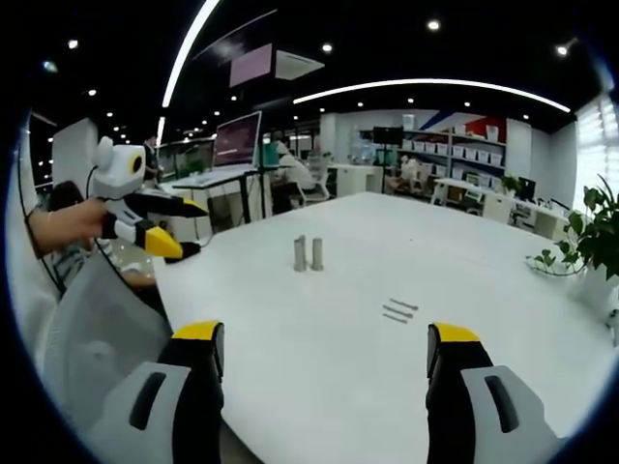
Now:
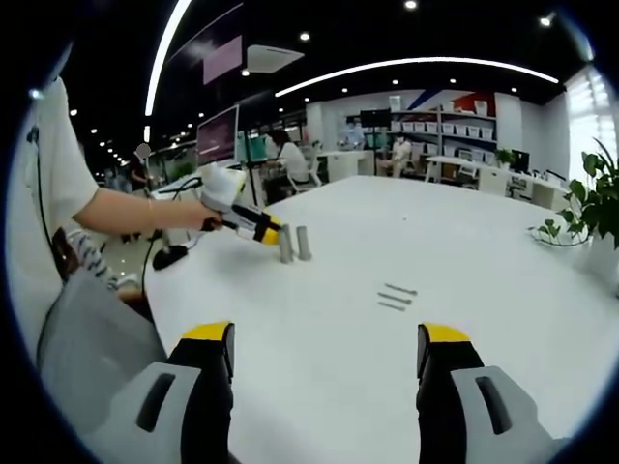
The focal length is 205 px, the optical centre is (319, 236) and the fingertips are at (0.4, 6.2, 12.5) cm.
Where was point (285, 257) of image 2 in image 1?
[299, 266]
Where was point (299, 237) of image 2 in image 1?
[314, 248]
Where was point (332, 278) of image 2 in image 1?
[342, 289]
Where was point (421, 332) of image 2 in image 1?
[431, 331]
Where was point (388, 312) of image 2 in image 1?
[392, 325]
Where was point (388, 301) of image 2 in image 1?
[392, 313]
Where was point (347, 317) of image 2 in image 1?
[355, 325]
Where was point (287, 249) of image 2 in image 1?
[301, 259]
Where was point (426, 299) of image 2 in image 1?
[426, 313]
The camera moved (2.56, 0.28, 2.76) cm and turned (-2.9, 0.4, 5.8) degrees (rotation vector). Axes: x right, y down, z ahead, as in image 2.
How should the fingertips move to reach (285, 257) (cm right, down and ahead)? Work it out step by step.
Same point in image 1: (299, 266)
Lens distortion: small
Corrected for the turn = (299, 266) rotated by (2.9, -0.4, -5.8) degrees = (300, 257)
Parallax in x = 300 - 285 = 15 px
Pixels from centre = 300 - 319 = -19 px
Depth = (focal length × move right - pixels from centre × move ahead) / parallax = (205 × 2.56 - (-19) × 2.76) / 15 = (524.8 - (-52.44)) / 15 = 577.24 / 15 = 38.5 cm
Right of the camera ≈ -6.5 cm
Down from the camera ≈ 4.1 cm
From the fingertips = (right, down, depth) - fingertips = (-6.5, 4.1, 38.5) - (0.4, 6.2, 12.5) = (-6.9, -2.1, 26.0) cm
If I closed now, would that point be between the fingertips? no
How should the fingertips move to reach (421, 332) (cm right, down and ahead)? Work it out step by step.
Same point in image 1: (431, 331)
Lens distortion: too large to triangulate
Depth ≈ 13.3 cm
Right of the camera ≈ 7.9 cm
Down from the camera ≈ 7.5 cm
From the fingertips = (right, down, depth) - fingertips = (7.9, 7.5, 13.3) - (0.4, 6.2, 12.5) = (7.5, 1.3, 0.8) cm
If I closed now, would that point be between the fingertips? no
